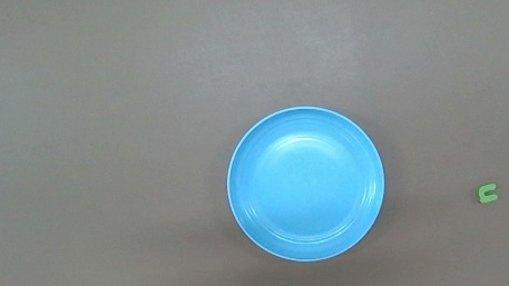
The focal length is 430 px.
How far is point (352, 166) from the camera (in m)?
0.559
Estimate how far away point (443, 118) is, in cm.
55.6
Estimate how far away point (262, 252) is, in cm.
58.4
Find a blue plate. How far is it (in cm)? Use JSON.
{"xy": [306, 175], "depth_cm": 56.2}
